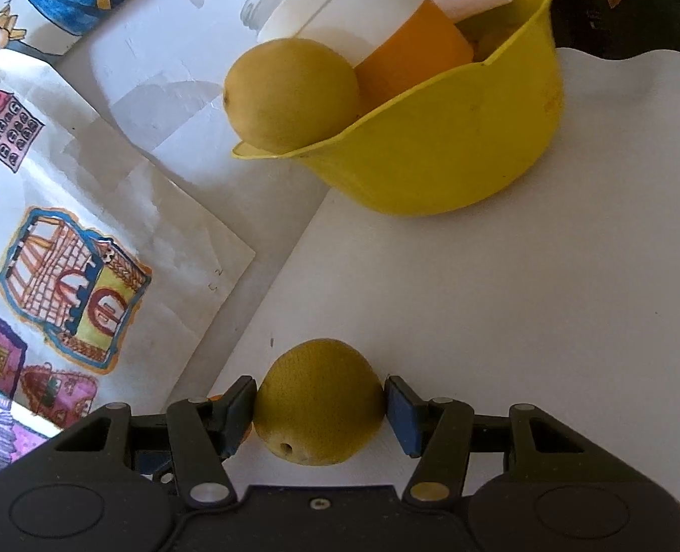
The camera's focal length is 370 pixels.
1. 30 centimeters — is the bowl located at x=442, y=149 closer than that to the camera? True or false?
True
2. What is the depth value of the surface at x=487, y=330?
16.1 centimeters
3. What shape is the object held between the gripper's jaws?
It is round, like a ball.
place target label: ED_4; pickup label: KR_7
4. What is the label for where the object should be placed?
The place target label is ED_4.
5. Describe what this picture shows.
A black gripper holds a round, yellowish fruit-like object over a white surface, with a yellow bowl of items behind it and paper with colorful drawings of buildings on the left.
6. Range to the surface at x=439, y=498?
5.4 centimeters
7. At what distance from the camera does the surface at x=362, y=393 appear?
12.2 centimeters
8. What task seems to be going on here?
The gripper seems to be picking up or moving a round, yellowish fruit-like object near a yellow bowl.
